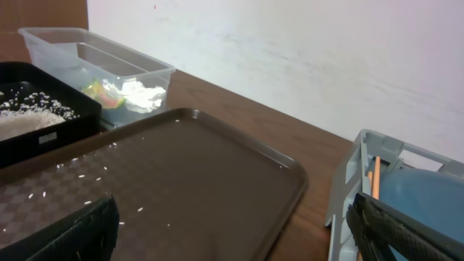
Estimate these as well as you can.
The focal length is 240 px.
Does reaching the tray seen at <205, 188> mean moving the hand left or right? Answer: left
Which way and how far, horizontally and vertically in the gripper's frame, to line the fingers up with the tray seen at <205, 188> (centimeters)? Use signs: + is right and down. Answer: [-3.6, 14.6]
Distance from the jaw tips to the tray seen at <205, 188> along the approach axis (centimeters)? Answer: 20.0
